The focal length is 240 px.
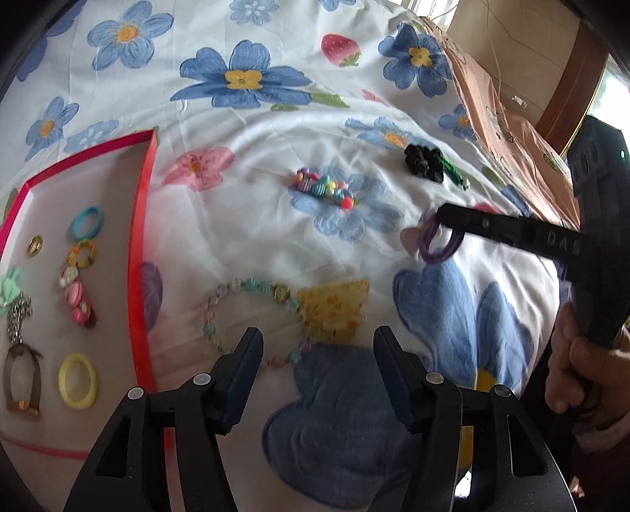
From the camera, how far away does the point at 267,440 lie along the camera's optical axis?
3.86 inches

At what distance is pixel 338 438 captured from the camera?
10.4cm

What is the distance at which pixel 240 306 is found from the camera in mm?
144

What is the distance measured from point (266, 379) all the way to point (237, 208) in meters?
0.141

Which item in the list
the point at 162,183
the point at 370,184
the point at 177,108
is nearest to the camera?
the point at 162,183

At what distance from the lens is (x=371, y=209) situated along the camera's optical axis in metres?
0.231

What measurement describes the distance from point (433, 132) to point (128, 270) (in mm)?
702

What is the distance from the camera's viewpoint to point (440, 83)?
0.487 meters

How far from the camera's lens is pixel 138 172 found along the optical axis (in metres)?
0.181

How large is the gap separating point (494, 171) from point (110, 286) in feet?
2.473

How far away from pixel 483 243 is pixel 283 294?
21.9 cm

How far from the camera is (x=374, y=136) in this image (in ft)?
1.089

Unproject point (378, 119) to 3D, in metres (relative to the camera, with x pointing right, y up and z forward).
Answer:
(0.109, 0.273, 0.377)

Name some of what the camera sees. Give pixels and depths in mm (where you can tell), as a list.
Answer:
- pastel bead chain [240,294]
- pale bow [431,240]: 152 mm
- red tray [140,244]: 140 mm
- colourful bead bracelet [324,189]
- yellow butterfly hair clip [335,309]: 155 mm

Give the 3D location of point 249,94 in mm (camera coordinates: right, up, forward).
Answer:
(-124, 313, 344)

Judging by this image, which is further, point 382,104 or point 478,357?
point 382,104

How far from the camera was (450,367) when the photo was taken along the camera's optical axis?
0.417ft

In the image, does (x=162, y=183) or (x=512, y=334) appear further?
(x=162, y=183)
